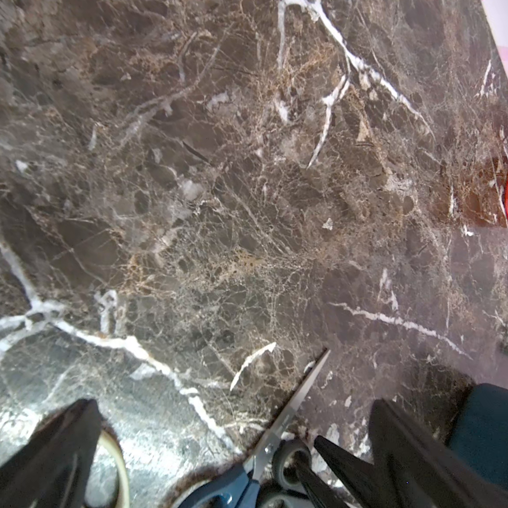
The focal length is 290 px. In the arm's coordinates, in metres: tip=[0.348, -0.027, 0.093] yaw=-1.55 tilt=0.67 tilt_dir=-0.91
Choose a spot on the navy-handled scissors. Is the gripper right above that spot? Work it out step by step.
Navy-handled scissors: pixel (231, 491)
Going straight down, the gripper lands at: (156, 336)
Error right in the picture ~ 0.045 m
Error up in the picture ~ -0.104 m
Picture right, in the arm's axes = (cos(yaw), sin(yaw)) = (cos(-1.55), sin(-1.55)) = (0.021, -1.000)
Picture up, in the arm's axes = (-sin(yaw), cos(yaw)) = (1.000, 0.021)
Move = error right * picture right + error up * picture up = 0.045 * (0.021, -1.000) + (-0.104) * (1.000, 0.021) = (-0.103, -0.047) m
Goal = tip + move = (0.348, -0.027) + (-0.103, -0.047) = (0.245, -0.074) m
Length of the move = sqrt((-0.103)**2 + (-0.047)**2) = 0.113 m
Lined up (within 0.02 m)? 0.113 >= 0.02, so no
